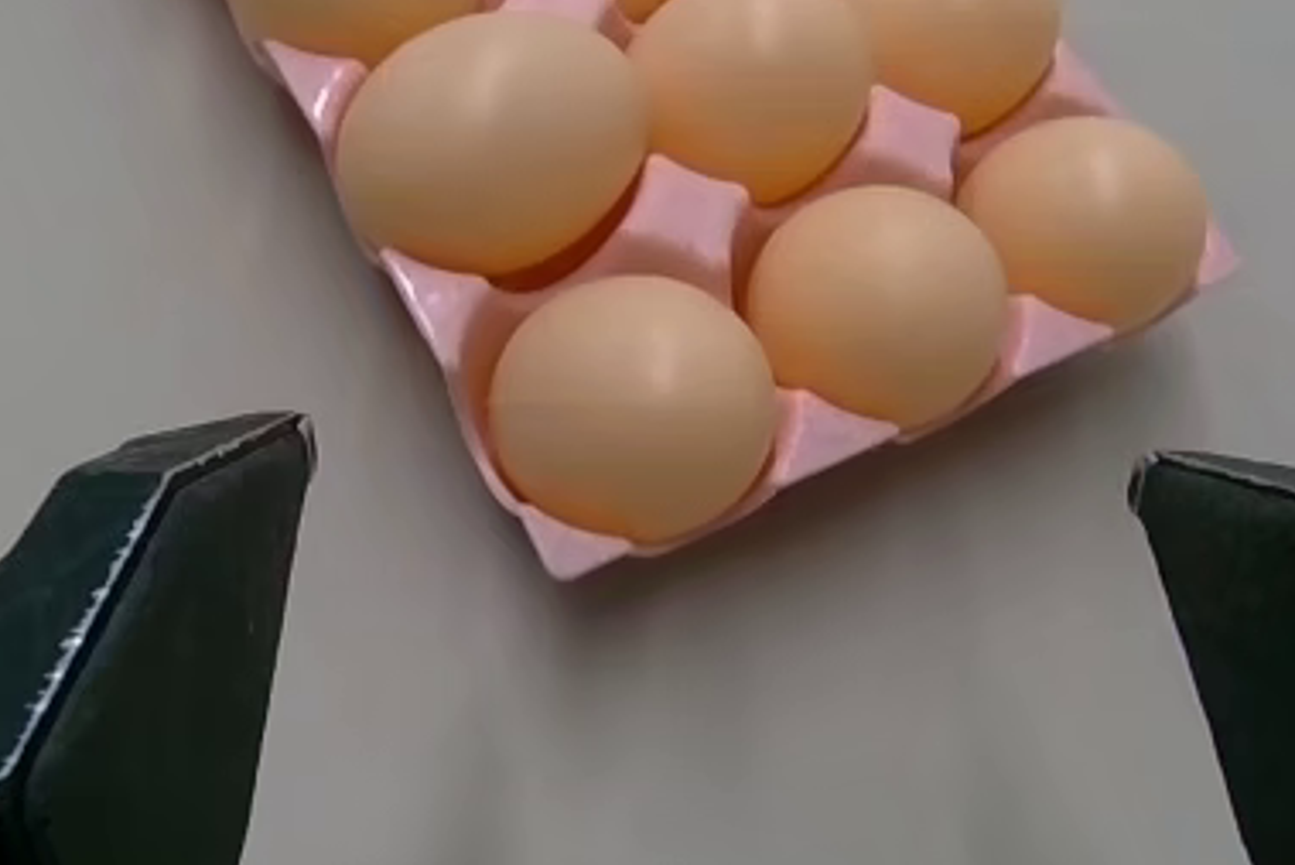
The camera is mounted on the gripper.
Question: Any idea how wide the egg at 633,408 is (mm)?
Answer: Close to 40 mm.

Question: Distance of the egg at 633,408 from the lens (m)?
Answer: Maybe 0.182 m.

